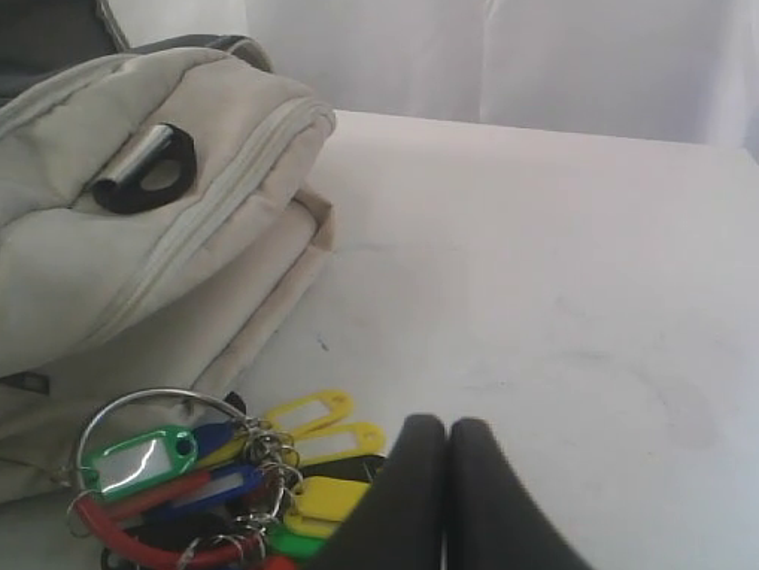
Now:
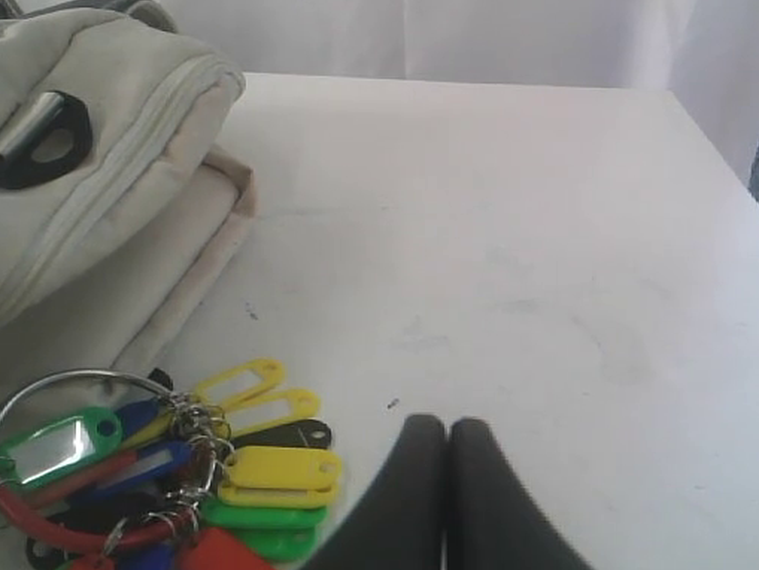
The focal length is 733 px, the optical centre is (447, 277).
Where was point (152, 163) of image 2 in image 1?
[249, 196]
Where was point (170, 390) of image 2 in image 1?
[244, 414]
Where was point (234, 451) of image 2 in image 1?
[302, 480]
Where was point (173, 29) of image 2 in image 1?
[270, 68]
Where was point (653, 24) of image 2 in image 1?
[731, 82]
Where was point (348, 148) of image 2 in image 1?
[421, 187]
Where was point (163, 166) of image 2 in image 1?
[258, 199]
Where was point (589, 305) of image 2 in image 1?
[657, 361]
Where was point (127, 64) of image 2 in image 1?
[232, 102]
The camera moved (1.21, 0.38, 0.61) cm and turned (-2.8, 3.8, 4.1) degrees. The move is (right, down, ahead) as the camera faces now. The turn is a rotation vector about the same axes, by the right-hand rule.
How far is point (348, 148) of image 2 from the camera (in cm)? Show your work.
In image 1: (421, 187)
Lens distortion: small
Without the rotation = (421, 187) rotated by (2.8, -3.8, -4.1) degrees = (364, 154)
Disparity in x = 364 − 348 = 16 px
Pixels from centre = 364 − 447 = -83 px
Depth = (focal length × move right − pixels from centre × move ahead) ÷ disparity = (733 × 1.21 − (-83) × 0.61) ÷ 16 = (886.93 − (-50.63)) ÷ 16 = 937.56 ÷ 16 = 58.6 cm
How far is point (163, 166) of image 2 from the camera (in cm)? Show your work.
In image 1: (258, 199)
Lens distortion: small
Without the rotation = (258, 199) rotated by (2.8, -3.8, -4.1) degrees = (197, 177)
Disparity in x = 197 − 163 = 34 px
Pixels from centre = 197 − 447 = -250 px
Depth = (focal length × move right − pixels from centre × move ahead) ÷ disparity = (733 × 1.21 − (-250) × 0.61) ÷ 34 = (886.93 − (-152.5)) ÷ 34 = 1039.43 ÷ 34 = 30.6 cm
